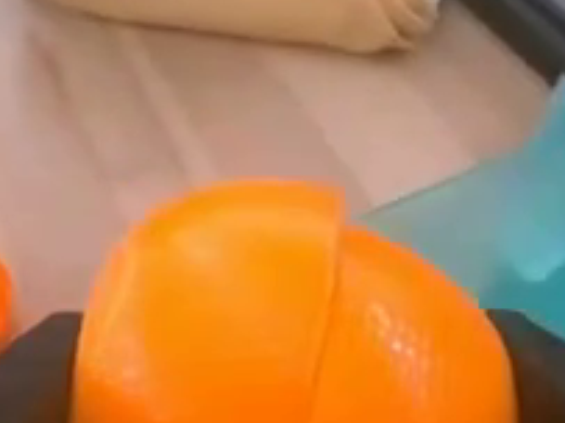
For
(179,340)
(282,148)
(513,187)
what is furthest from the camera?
(282,148)

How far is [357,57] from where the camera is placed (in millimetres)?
427

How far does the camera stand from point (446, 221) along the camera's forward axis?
0.302 meters

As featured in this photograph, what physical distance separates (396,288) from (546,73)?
0.338m

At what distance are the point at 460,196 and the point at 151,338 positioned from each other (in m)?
0.219

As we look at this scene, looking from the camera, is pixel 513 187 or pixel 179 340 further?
pixel 513 187

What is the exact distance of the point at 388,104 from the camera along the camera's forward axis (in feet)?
1.336

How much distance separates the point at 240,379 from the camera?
86 mm

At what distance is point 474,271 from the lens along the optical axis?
1.081 feet

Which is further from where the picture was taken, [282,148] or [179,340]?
[282,148]

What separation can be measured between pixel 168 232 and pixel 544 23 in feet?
1.140

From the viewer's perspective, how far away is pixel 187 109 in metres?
0.410

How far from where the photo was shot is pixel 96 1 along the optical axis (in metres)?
0.444

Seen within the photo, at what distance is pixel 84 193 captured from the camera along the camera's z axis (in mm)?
380

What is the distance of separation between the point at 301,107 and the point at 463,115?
70 millimetres

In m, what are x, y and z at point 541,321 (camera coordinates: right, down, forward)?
(0.092, 0.039, 0.335)

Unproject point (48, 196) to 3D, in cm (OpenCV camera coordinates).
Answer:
(-10.1, -0.7, 37.9)

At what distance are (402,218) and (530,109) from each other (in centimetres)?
14.1

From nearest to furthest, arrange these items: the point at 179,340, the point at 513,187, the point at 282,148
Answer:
the point at 179,340, the point at 513,187, the point at 282,148

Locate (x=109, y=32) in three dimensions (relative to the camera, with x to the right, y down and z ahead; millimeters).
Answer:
(-87, -90, 446)

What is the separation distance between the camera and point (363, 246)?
0.328 ft
